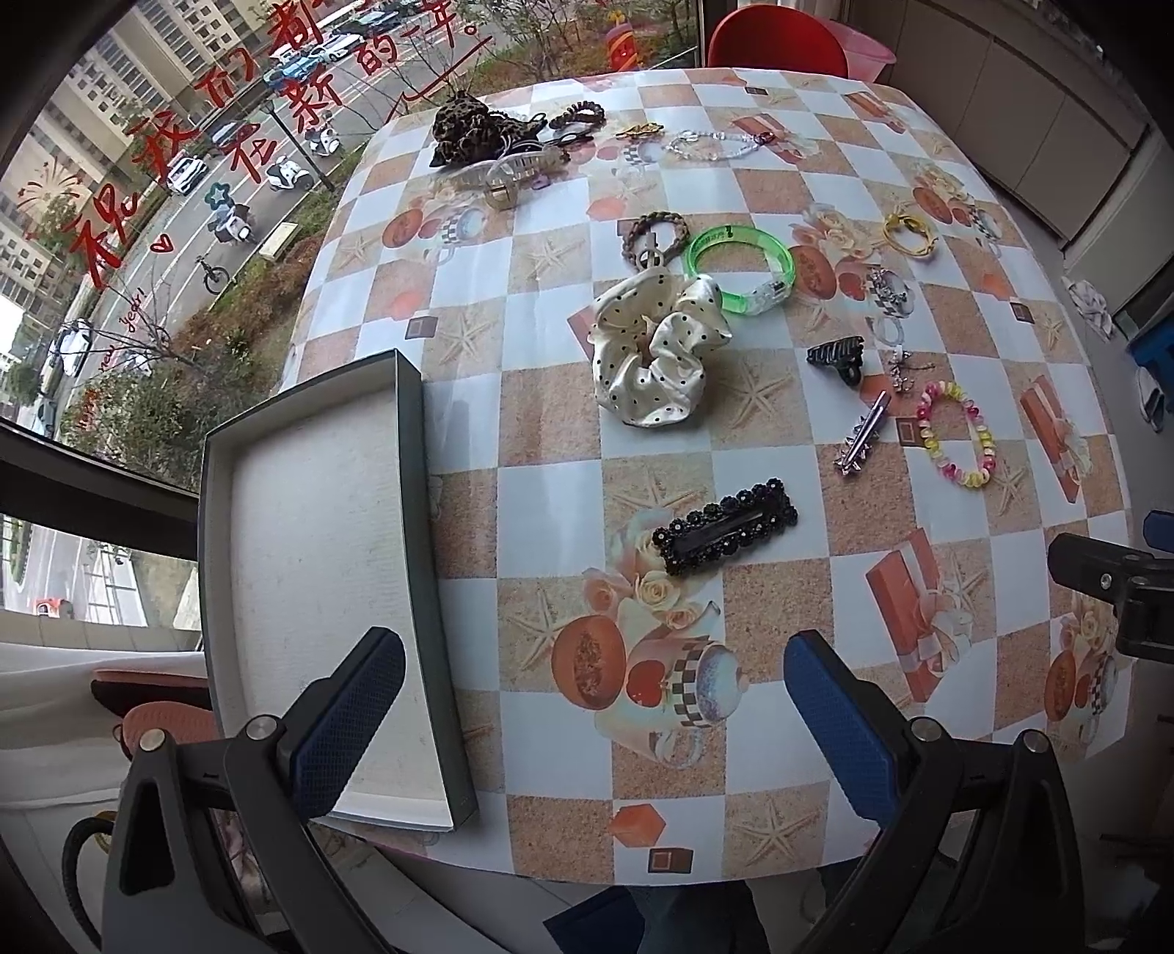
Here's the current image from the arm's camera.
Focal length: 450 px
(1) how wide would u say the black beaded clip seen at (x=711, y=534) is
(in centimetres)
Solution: around 2.9cm
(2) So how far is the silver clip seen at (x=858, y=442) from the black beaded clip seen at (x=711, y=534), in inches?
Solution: around 4.3in
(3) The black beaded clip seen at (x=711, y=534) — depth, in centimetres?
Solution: around 24.3cm
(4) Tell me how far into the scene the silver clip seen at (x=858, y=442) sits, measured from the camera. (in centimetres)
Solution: around 23.7cm
